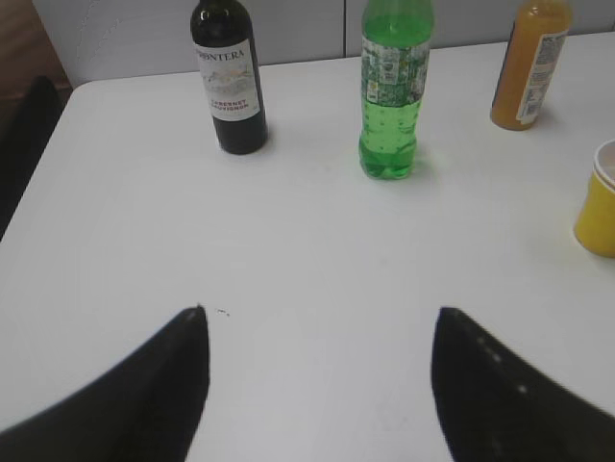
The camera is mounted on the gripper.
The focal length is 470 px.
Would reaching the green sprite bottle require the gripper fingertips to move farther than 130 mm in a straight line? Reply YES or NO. YES
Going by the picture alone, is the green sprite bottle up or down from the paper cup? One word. up
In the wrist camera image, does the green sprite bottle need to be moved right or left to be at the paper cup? right
